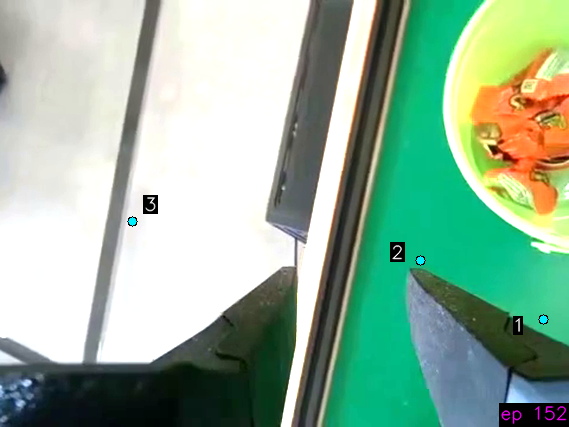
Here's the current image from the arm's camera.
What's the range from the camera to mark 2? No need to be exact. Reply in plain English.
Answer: I'd estimate 0.3 m.
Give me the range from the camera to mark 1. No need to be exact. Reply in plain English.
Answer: Somewhere near 0.3 m.
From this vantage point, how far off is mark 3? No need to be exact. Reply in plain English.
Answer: 1.5 m.
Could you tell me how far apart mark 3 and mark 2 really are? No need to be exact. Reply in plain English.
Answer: Best guess: 1.4 m.
